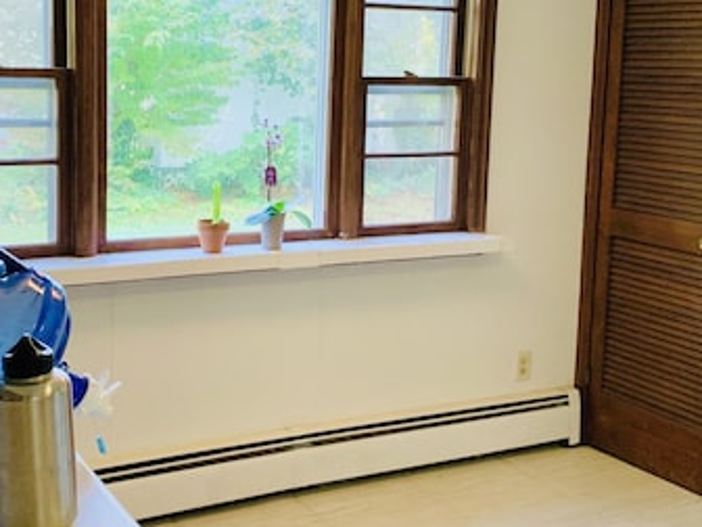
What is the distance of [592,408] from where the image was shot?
4310mm

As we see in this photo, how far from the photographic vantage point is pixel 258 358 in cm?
351

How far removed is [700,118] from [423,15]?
1.11 meters

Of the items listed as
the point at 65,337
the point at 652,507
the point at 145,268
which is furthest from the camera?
the point at 652,507

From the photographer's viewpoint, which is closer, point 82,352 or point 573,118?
point 82,352

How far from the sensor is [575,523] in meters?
3.56

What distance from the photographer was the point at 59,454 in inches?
53.9

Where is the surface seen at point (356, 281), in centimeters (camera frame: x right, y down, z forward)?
(2, 6, 368)

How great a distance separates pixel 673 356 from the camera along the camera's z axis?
13.0 ft

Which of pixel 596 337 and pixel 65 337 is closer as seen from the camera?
pixel 65 337

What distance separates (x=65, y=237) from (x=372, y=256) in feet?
3.69

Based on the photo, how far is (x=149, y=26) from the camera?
316 cm

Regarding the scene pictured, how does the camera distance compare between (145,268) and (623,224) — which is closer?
(145,268)

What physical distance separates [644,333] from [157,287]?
79.6 inches

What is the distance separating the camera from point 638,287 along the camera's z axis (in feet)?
13.3

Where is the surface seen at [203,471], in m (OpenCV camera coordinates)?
(-0.52, 0.72, 3.39)

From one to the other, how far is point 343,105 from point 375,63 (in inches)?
8.8

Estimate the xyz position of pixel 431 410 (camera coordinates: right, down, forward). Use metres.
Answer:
(0.31, 0.58, 3.94)

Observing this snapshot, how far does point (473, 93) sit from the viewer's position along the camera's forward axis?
3.83 metres

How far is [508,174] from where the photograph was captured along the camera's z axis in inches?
157

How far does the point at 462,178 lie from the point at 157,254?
1.33 meters

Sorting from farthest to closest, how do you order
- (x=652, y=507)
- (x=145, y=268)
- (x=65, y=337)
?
(x=652, y=507) > (x=145, y=268) > (x=65, y=337)

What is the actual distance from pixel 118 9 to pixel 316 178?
99 cm
